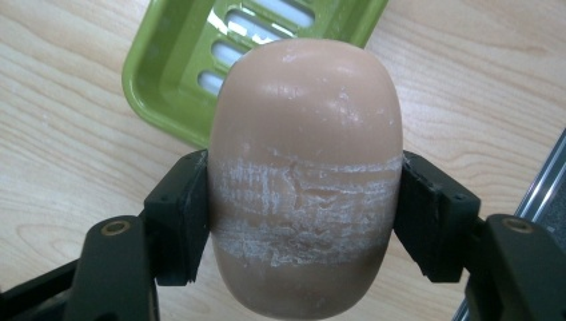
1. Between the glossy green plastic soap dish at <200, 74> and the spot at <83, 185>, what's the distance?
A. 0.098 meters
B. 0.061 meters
A.
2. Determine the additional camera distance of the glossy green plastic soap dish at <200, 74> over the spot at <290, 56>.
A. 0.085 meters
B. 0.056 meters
A.
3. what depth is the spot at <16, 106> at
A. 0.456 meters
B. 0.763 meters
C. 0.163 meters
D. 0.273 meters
C.
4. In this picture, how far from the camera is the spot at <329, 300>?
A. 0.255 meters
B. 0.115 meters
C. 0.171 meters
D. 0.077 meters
D.
